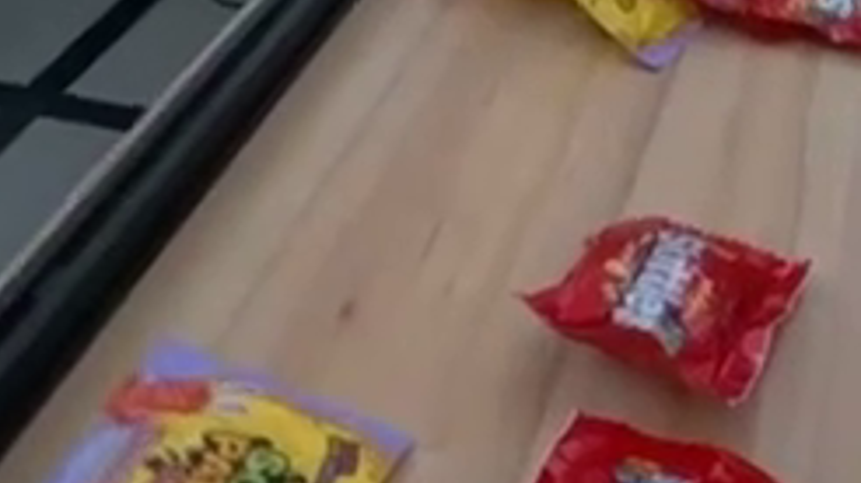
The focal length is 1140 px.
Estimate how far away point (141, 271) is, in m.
0.335
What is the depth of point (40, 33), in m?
1.956
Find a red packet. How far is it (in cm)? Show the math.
Location: (666, 306)
Edge pixels: (579, 253), (775, 337)
Apparent size = √((775 − 579)² + (337 − 253)²) = 213 px
True size ≈ 5.9 cm
Distance from the camera = focal length × true size / apparent size = 1140 × 5.9 / 213 = 31.6 cm
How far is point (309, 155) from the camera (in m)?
0.380
